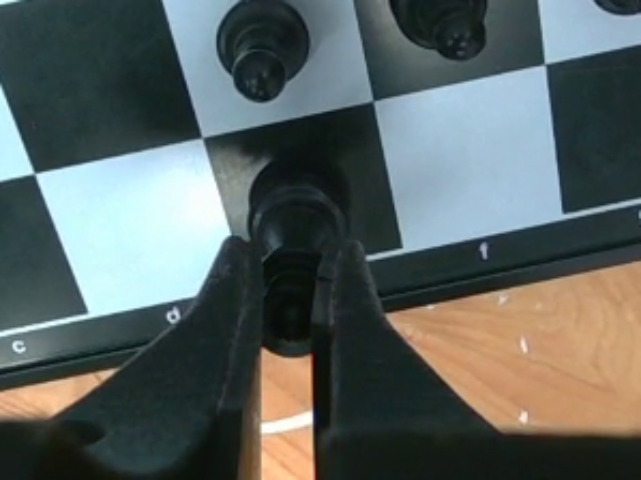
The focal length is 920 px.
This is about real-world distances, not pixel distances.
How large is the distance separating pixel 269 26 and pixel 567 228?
0.237 ft

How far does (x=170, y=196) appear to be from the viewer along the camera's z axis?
172 mm

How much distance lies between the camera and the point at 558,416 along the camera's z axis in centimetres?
22.7

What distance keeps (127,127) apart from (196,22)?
0.077ft

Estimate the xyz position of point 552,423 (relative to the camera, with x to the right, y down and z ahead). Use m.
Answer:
(0.056, 0.044, 0.227)

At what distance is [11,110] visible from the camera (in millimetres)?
162

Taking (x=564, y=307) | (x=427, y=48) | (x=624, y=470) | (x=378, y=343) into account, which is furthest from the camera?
(x=564, y=307)

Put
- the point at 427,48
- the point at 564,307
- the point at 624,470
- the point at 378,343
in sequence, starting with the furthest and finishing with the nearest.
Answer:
1. the point at 564,307
2. the point at 427,48
3. the point at 378,343
4. the point at 624,470

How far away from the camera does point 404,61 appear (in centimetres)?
16.1

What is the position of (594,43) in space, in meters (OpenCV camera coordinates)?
(0.049, -0.035, 0.161)

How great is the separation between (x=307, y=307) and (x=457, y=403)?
3.6 centimetres

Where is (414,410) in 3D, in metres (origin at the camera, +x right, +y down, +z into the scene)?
(0.008, 0.015, 0.082)

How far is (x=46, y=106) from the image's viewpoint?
162 mm

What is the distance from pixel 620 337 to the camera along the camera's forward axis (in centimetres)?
21.5

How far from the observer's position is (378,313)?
0.359 feet

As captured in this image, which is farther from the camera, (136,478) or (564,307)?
(564,307)

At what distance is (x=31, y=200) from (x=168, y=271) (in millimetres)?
29

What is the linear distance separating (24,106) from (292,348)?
88 millimetres

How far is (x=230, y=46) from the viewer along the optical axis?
0.150 metres

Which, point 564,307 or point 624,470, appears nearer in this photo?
point 624,470

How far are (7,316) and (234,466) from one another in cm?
12.9

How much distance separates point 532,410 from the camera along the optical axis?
0.225m
